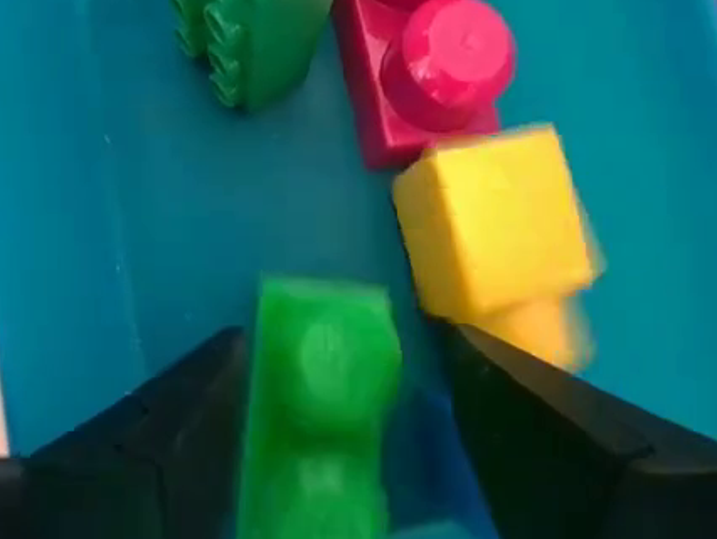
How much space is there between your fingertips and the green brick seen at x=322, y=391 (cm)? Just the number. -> 1.1
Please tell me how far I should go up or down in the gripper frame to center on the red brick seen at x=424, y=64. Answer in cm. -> 5.2 up
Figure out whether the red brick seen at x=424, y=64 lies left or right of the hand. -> right
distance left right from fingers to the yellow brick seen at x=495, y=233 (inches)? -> 1.3 to the right
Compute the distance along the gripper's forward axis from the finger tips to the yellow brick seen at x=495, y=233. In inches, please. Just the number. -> 0.7
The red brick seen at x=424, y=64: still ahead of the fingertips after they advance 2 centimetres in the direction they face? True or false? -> True
